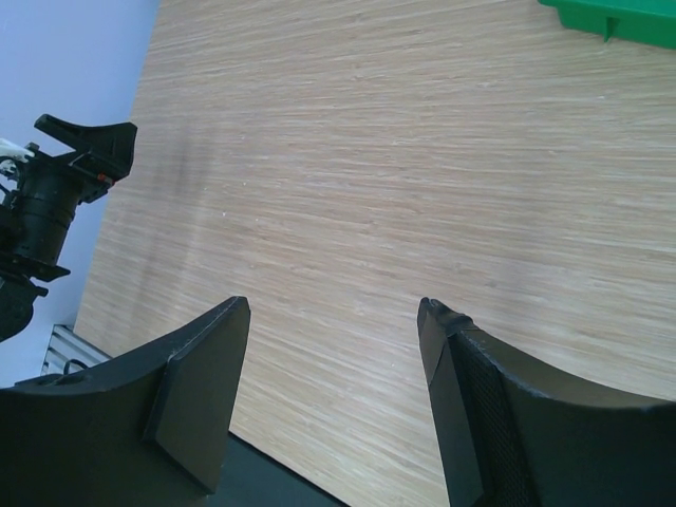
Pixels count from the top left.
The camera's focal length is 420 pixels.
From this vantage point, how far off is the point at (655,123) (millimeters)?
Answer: 322 mm
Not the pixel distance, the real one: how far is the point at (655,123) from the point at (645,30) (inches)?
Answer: 3 in
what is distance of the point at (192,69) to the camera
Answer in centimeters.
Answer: 68 cm
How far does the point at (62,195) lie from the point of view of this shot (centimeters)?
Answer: 46 cm
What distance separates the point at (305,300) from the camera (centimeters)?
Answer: 48 cm
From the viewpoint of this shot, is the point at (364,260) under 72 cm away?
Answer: yes
